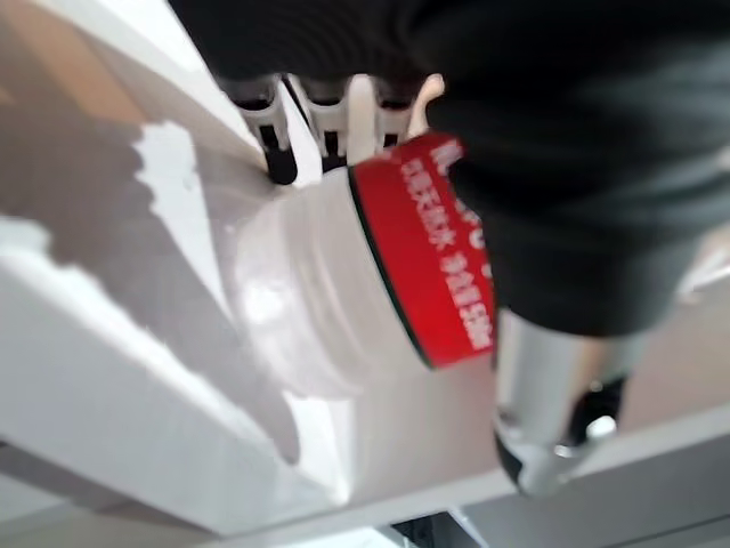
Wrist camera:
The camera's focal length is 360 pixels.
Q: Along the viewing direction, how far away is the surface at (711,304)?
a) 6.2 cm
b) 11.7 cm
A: b)
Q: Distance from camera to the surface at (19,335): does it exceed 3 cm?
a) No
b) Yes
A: b)
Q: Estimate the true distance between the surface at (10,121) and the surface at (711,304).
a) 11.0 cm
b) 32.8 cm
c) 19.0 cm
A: c)
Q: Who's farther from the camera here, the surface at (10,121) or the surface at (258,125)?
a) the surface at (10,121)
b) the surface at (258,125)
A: b)
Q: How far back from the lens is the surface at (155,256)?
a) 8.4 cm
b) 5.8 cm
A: a)
